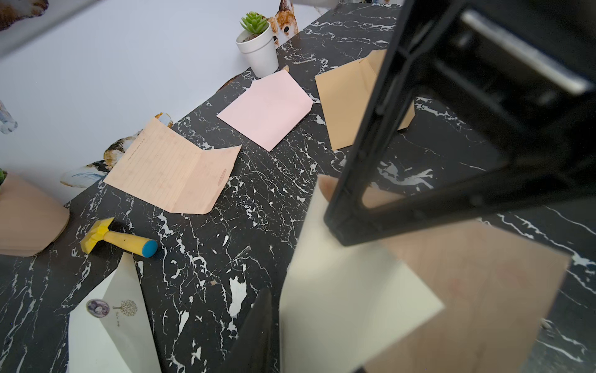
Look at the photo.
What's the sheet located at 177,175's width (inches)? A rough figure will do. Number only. 7
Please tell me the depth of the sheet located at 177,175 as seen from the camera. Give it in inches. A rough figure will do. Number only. 15
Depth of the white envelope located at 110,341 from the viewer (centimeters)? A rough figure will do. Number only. 22
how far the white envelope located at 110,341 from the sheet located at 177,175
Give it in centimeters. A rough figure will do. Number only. 24
